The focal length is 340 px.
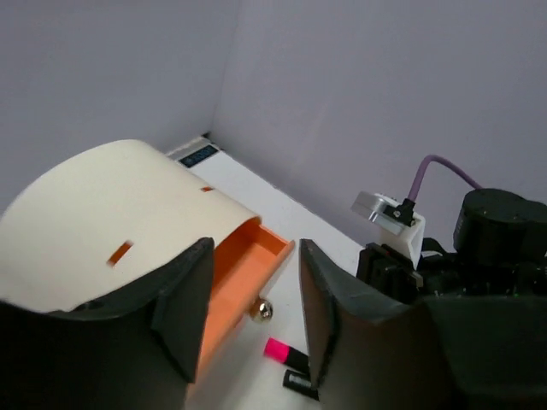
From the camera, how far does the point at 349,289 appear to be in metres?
0.088

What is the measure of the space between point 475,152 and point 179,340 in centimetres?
62.6

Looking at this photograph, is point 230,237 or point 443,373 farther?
point 230,237

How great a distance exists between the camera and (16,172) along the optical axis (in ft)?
1.505

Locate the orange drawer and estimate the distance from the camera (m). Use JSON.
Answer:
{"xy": [247, 269], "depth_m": 0.374}

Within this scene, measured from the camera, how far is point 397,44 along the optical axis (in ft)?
1.810

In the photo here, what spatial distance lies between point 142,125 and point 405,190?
0.522 m

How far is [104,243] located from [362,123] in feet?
1.726

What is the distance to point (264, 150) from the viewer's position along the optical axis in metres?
0.795

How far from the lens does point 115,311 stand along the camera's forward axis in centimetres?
6.9

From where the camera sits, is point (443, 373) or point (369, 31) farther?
point (369, 31)

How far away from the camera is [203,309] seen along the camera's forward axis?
0.425ft

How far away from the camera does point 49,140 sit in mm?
471

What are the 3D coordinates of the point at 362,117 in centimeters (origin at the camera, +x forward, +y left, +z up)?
(63.9, -18.3, 17.4)

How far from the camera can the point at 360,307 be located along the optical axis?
2.88 inches

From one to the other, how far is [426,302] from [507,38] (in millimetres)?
604

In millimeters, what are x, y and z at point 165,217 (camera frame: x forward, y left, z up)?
(289, 88, -8)

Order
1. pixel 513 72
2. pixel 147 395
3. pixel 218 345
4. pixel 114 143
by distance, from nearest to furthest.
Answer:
pixel 147 395 < pixel 218 345 < pixel 114 143 < pixel 513 72
